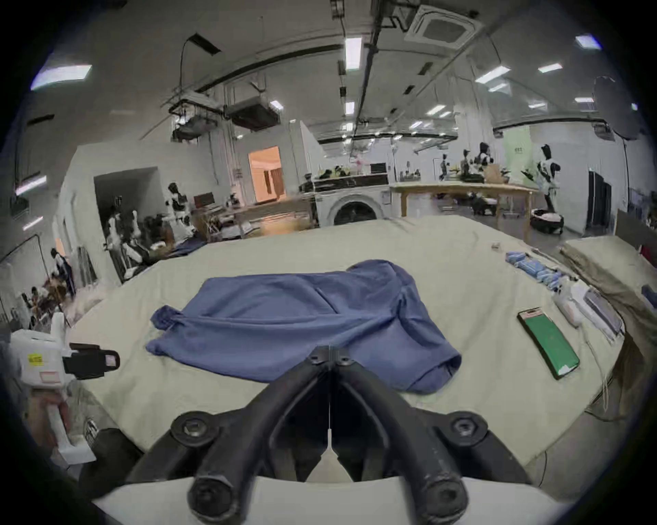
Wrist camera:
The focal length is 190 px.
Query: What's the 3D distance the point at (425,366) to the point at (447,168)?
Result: My estimate is 697 cm.
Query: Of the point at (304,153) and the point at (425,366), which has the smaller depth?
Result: That would be the point at (425,366).
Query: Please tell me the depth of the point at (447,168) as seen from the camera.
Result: I'd say 513 cm.
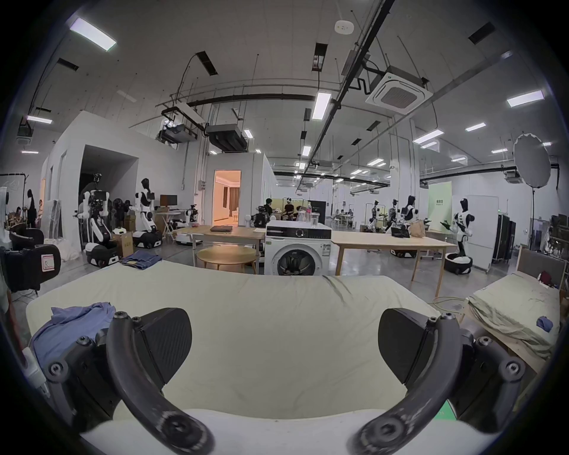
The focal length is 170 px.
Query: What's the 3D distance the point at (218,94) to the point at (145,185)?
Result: My estimate is 413 cm.
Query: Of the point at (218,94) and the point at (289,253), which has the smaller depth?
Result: That would be the point at (289,253).
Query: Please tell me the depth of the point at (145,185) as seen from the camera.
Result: I'd say 282 cm.
